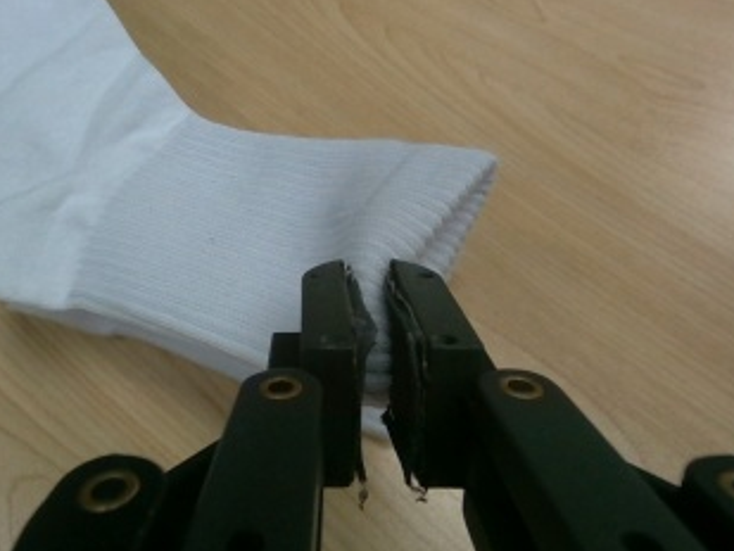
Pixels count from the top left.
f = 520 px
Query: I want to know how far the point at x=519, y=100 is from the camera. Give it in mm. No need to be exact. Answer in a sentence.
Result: The point at x=519, y=100 sits about 226 mm away.
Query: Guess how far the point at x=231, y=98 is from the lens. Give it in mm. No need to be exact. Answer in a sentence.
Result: The depth is 227 mm.
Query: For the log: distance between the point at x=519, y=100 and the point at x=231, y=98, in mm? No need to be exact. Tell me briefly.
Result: 125 mm
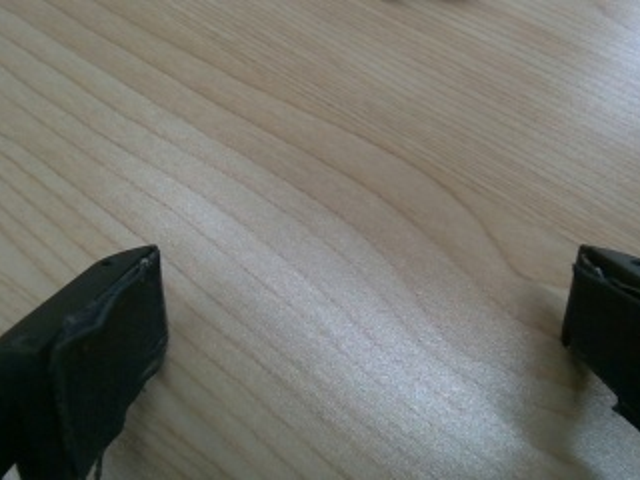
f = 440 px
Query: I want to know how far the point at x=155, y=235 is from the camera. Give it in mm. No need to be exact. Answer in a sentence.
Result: The point at x=155, y=235 sits about 112 mm away.
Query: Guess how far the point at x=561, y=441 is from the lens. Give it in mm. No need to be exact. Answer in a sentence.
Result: The depth is 88 mm.
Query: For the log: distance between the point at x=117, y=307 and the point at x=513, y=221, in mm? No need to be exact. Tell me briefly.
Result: 94 mm
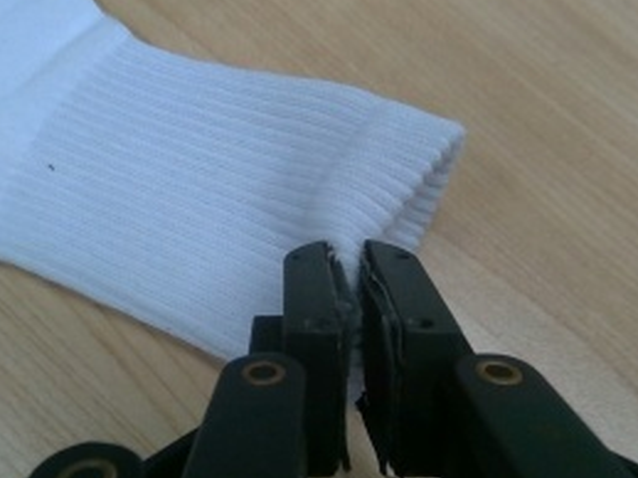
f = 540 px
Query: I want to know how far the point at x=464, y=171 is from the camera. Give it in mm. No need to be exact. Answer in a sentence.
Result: The point at x=464, y=171 sits about 144 mm away.
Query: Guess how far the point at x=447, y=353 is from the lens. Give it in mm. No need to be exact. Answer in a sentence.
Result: The depth is 75 mm.
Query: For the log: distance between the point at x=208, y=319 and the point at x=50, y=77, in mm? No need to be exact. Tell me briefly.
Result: 90 mm
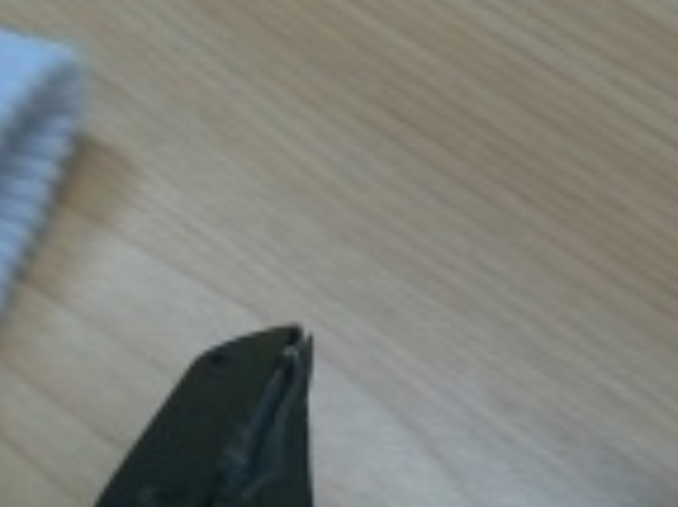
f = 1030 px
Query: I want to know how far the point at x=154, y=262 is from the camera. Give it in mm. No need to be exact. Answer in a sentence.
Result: The point at x=154, y=262 sits about 145 mm away.
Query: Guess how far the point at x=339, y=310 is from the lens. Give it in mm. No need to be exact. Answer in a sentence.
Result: The depth is 139 mm.
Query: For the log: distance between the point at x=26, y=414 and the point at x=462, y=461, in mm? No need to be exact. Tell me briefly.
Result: 56 mm
